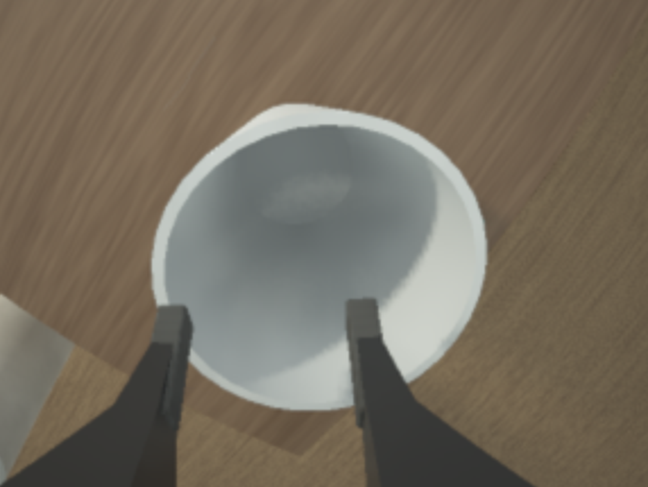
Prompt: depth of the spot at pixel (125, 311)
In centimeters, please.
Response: 24.2

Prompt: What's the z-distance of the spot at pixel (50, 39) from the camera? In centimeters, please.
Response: 18.3

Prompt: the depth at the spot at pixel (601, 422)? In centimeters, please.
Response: 135.8

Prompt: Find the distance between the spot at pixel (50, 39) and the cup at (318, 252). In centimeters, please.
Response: 15.6

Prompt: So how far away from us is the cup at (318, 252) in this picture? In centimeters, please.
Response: 20.5

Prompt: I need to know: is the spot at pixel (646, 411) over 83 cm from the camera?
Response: yes

